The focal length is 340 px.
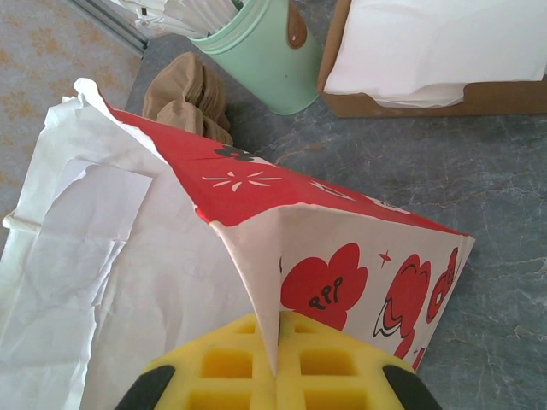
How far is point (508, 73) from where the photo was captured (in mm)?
259

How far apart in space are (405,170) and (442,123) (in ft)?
0.19

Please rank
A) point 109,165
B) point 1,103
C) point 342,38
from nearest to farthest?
point 109,165
point 342,38
point 1,103

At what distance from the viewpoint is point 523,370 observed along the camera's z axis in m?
0.25

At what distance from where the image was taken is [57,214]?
0.16 metres

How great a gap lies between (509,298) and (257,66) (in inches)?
12.77

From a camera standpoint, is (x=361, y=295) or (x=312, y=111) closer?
(x=361, y=295)

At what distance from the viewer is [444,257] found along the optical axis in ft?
0.70

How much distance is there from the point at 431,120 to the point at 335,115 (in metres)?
0.11

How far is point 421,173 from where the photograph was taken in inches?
13.04

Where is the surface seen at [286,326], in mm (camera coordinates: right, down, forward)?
(2, 30, 80)

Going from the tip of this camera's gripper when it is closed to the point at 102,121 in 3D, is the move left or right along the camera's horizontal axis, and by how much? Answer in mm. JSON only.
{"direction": "left", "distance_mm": 77}

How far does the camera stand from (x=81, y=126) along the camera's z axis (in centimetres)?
14.3

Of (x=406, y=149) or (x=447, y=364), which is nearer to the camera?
(x=447, y=364)

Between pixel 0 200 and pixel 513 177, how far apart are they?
2.686 ft

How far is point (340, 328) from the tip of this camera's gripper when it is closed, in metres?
0.04

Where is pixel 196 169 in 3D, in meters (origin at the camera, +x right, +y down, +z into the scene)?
(-0.022, -0.009, 0.092)

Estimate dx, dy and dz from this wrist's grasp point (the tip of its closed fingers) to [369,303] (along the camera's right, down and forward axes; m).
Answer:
(0.040, 0.009, 0.051)

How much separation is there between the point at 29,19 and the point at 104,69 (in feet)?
0.50

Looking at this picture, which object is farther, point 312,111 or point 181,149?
point 312,111

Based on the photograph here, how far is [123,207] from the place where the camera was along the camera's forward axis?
0.18 meters

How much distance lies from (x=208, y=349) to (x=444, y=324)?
27.6cm

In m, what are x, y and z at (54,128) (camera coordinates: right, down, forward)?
(-0.093, -0.031, 0.138)

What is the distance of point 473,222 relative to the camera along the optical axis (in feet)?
0.96

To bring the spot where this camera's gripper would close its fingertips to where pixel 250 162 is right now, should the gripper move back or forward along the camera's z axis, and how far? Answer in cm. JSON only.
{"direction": "forward", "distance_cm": 2.3}

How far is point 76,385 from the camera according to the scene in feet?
0.62

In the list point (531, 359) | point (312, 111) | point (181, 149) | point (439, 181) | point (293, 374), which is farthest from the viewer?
point (312, 111)
